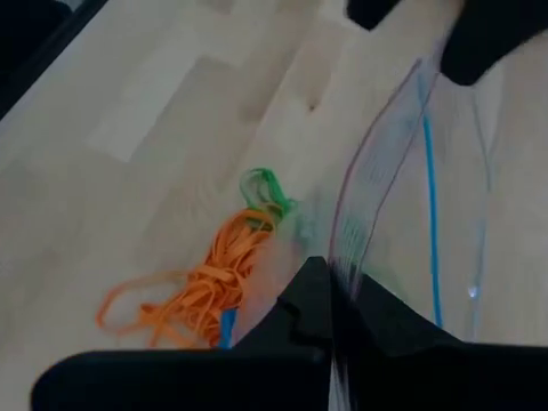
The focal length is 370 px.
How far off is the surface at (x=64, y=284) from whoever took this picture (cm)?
Around 27.5 cm.
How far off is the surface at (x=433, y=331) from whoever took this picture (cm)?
Around 6.1 cm.
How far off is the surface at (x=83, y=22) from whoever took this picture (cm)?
Around 37.9 cm.
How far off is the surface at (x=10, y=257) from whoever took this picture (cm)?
Around 28.1 cm.
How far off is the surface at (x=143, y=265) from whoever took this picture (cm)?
Around 28.4 cm.
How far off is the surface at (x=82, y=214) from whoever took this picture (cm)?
Around 29.8 cm.
